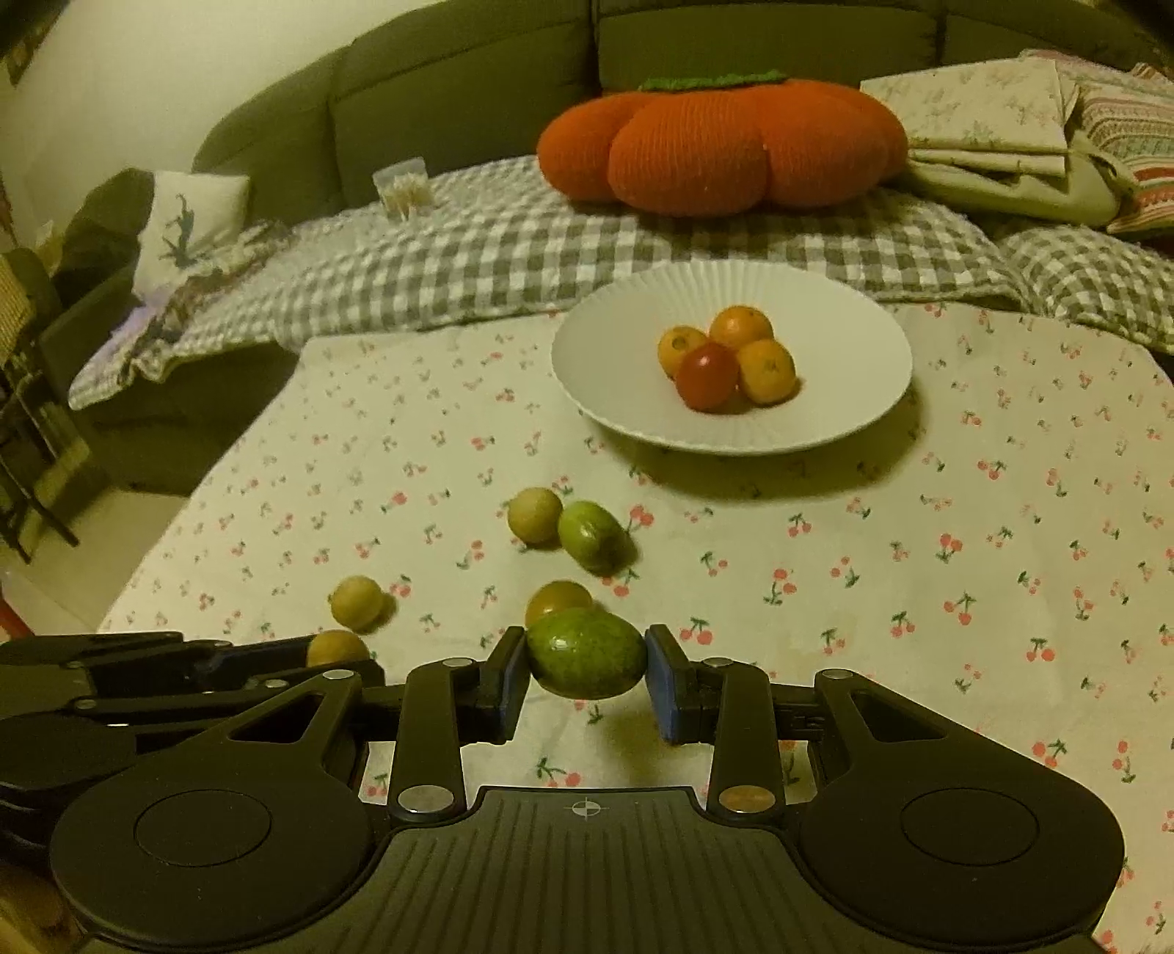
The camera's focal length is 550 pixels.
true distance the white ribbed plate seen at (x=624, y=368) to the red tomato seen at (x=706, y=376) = 60 millimetres.
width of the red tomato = 34 millimetres.
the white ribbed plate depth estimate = 322 millimetres.
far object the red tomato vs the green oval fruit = The red tomato.
